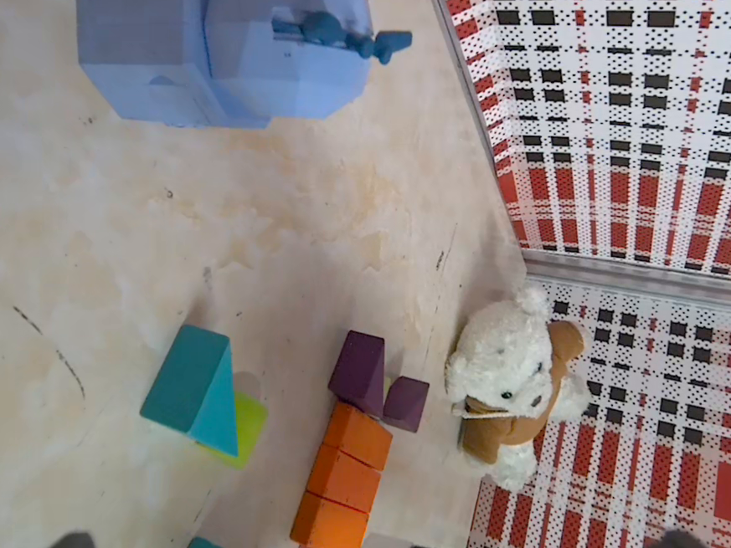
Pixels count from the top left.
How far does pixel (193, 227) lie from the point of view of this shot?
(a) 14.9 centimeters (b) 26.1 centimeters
(b)
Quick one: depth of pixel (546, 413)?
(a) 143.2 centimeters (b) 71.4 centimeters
(b)
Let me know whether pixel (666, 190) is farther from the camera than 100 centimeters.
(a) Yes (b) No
(b)
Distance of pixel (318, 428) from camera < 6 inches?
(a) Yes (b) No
(b)
